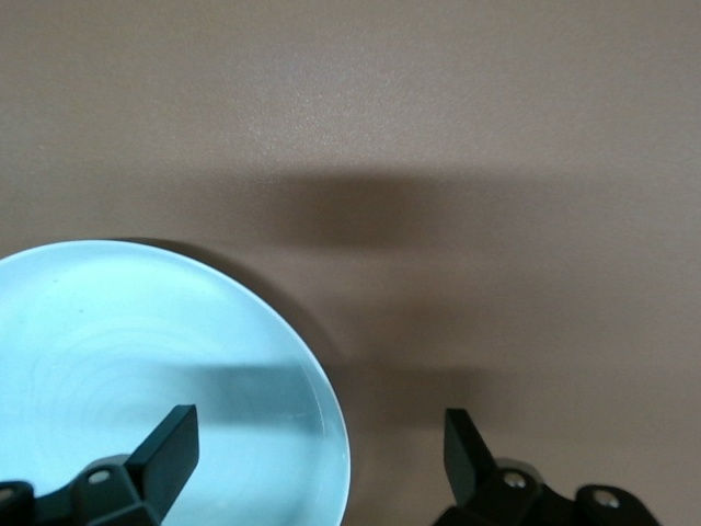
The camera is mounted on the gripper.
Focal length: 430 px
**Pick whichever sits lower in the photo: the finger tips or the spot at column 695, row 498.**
the spot at column 695, row 498

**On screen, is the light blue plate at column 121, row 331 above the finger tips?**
yes

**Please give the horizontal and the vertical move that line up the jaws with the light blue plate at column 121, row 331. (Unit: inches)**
left by 3.4; up by 1.2

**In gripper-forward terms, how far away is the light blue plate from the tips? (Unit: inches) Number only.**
0.7

